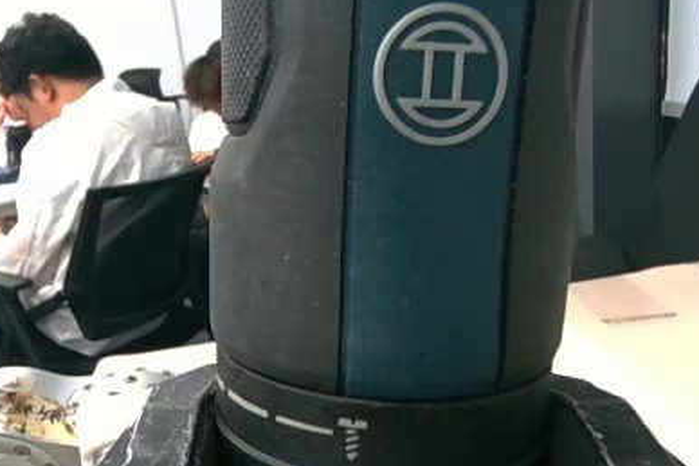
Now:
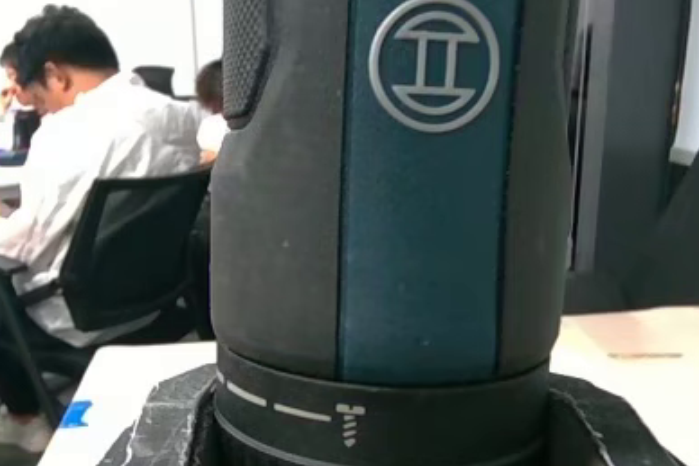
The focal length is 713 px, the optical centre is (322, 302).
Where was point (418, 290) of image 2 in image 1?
moved
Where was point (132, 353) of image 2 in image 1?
[134, 361]
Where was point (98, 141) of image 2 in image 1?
[87, 150]
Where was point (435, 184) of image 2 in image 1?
moved
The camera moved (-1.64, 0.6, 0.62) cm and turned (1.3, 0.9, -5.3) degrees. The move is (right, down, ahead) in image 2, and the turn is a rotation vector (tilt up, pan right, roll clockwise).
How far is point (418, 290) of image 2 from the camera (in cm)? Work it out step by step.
Same point in image 1: it moved, so can't triangulate
Depth ≈ 6.7 cm
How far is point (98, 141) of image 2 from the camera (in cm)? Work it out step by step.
Same point in image 1: (87, 150)
Lens distortion: small
Corrected for the turn = (87, 150) rotated by (-1.3, -0.9, 5.3) degrees = (90, 145)
Disparity in x = 90 - 98 = -8 px, too small to triangulate
Depth ≈ 150.3 cm
